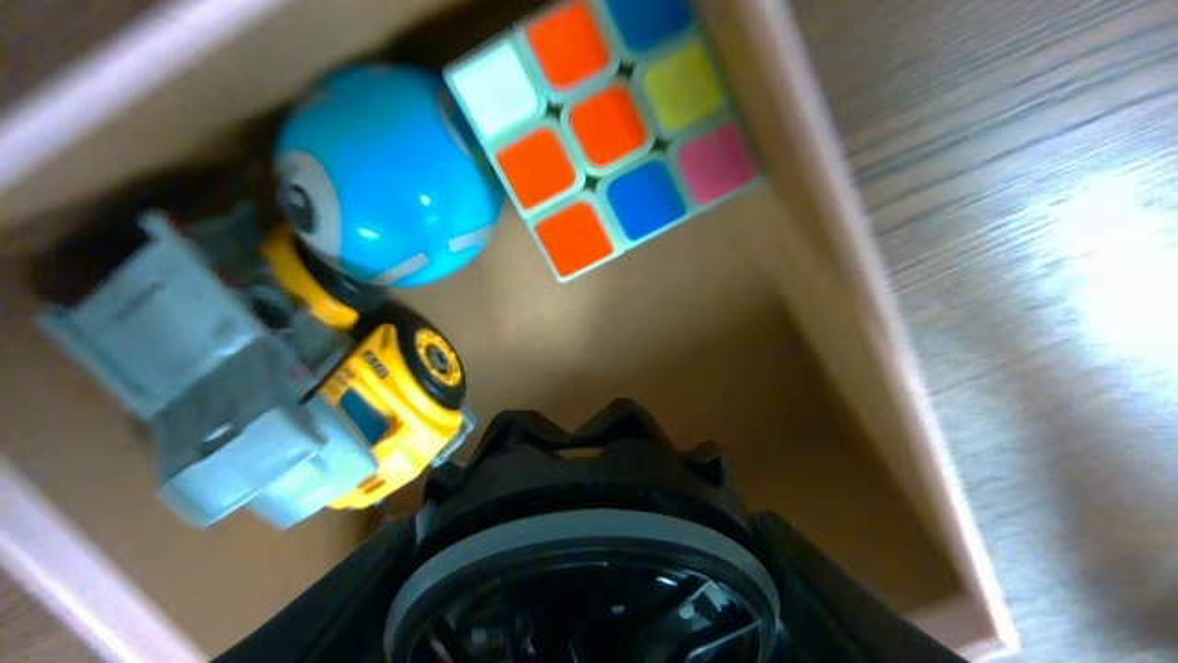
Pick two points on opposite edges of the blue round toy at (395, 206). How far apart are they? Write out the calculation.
True size ≈ 5.6 cm
Edge pixels: (328, 77), (435, 281)
Apparent size = √((435 - 328)² + (281 - 77)²) = 230 px
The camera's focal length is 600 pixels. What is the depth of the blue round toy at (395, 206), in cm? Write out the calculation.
Distance = focal length × true size / apparent size = 600 × 5.6 / 230 = 14.6 cm
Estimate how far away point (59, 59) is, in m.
0.187
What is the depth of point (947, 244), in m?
0.201
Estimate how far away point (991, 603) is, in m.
0.138
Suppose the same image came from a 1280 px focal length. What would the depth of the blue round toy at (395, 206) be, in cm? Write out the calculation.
Distance = focal length × true size / apparent size = 1280 × 5.6 / 230 = 31.2 cm
